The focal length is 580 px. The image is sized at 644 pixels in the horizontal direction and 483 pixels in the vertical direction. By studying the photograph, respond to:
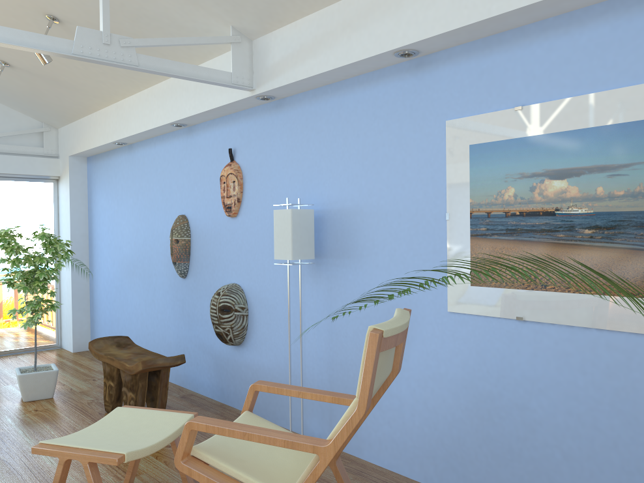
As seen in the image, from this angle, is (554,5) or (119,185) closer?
(554,5)

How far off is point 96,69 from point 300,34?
2.27m

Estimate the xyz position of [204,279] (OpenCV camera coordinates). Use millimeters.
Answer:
(-946, 304, 4641)

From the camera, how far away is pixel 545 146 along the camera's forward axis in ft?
8.05

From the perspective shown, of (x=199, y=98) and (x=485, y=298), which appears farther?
(x=199, y=98)

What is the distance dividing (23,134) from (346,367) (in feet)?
16.6

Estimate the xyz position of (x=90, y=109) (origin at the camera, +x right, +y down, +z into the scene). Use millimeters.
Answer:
(-2318, -1317, 5773)

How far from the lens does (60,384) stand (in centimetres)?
510

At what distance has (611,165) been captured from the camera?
7.40 ft

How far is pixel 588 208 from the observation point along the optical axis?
232 centimetres

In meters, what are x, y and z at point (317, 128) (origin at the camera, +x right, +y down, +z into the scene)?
(-0.03, -0.70, 3.56)

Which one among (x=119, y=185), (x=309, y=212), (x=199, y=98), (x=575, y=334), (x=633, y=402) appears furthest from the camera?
(x=119, y=185)

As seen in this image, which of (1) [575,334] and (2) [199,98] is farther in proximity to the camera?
(2) [199,98]

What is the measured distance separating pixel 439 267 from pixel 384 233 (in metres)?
0.40

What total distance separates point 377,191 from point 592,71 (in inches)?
49.1

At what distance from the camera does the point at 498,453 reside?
2662 mm

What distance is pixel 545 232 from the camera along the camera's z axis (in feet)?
8.07

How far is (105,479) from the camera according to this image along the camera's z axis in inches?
122

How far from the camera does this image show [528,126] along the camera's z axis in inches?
98.9

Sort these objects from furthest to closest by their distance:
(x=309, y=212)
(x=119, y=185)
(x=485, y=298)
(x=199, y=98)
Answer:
(x=119, y=185) → (x=199, y=98) → (x=309, y=212) → (x=485, y=298)

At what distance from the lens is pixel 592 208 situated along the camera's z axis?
2314mm

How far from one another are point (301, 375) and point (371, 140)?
1.48m

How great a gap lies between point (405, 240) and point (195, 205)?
225cm
